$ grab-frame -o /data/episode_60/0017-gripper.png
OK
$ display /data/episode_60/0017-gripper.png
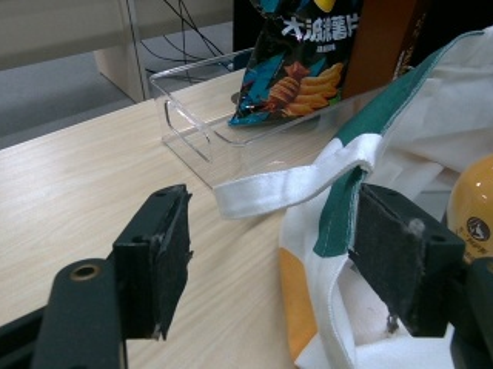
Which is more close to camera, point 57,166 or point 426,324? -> point 426,324
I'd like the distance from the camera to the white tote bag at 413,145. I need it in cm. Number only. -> 31.1
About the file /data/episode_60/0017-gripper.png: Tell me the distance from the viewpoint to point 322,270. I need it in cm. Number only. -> 15.3
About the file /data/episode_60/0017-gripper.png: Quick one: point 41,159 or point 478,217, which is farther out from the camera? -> point 41,159
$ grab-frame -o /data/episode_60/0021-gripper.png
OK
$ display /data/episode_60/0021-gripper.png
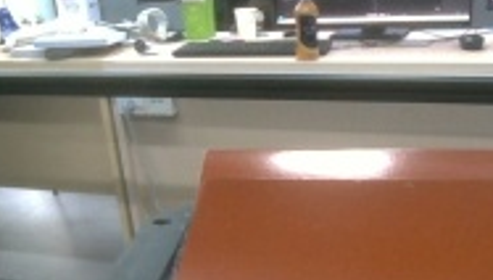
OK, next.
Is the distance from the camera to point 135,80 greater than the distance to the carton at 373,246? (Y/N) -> Y
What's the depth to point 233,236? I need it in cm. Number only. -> 8.3
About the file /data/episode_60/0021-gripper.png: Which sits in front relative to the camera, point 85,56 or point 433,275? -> point 433,275
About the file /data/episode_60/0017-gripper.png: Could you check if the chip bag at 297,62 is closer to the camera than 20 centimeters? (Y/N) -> N
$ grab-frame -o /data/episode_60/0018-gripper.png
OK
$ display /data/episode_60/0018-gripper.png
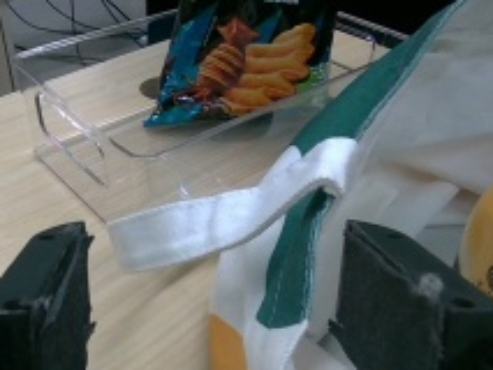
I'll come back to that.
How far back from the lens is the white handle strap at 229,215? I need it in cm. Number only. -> 18.6
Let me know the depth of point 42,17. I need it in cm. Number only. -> 199.6
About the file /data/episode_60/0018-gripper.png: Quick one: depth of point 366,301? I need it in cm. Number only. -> 9.4
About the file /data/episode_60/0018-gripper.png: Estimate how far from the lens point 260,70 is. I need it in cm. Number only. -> 37.7
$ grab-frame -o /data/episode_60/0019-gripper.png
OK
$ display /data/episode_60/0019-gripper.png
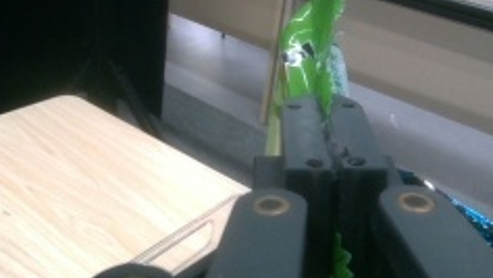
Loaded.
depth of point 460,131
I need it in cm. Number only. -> 207.8
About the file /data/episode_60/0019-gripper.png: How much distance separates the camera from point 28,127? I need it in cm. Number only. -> 61.9
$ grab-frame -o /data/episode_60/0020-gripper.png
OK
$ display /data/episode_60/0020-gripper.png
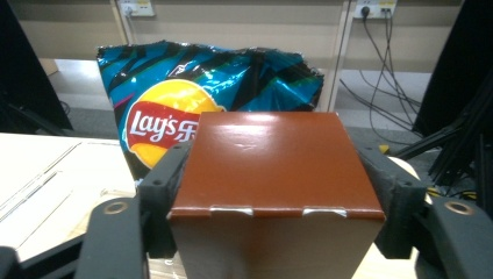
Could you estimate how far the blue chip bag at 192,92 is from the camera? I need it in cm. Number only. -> 14.0
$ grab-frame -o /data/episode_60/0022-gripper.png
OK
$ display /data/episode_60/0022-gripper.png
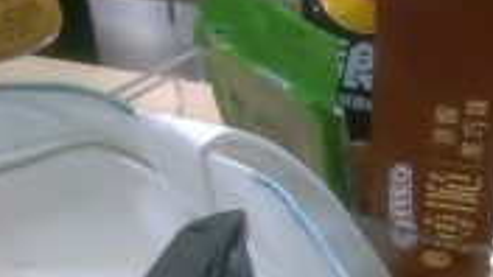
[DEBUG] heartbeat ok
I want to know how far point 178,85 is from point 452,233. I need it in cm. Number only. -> 27.0
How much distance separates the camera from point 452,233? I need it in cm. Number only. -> 24.3
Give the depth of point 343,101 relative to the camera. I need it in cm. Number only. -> 30.7
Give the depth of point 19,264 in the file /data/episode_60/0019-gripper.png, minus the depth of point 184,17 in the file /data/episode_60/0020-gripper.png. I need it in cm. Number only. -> -87.2
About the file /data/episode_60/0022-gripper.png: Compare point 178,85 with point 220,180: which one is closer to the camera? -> point 220,180
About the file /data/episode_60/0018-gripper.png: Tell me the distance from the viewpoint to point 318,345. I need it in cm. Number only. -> 23.7
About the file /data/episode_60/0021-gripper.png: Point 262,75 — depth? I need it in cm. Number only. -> 103.0
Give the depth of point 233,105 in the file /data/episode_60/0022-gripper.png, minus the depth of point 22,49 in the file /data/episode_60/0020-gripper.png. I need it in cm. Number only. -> -71.1
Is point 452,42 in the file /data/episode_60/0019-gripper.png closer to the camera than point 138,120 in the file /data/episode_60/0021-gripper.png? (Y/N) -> Y
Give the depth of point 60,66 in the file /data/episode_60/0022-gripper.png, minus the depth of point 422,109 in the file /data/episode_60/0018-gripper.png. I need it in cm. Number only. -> 37.9
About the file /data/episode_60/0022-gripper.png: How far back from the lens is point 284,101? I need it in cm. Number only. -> 25.8
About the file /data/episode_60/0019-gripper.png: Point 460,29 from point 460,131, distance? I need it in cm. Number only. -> 88.6
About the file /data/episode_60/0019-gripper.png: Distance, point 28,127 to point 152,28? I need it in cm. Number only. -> 89.4
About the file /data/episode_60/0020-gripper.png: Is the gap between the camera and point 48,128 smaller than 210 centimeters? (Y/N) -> Y
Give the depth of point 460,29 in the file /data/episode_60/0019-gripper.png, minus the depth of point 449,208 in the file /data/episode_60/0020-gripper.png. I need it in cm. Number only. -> 125.9
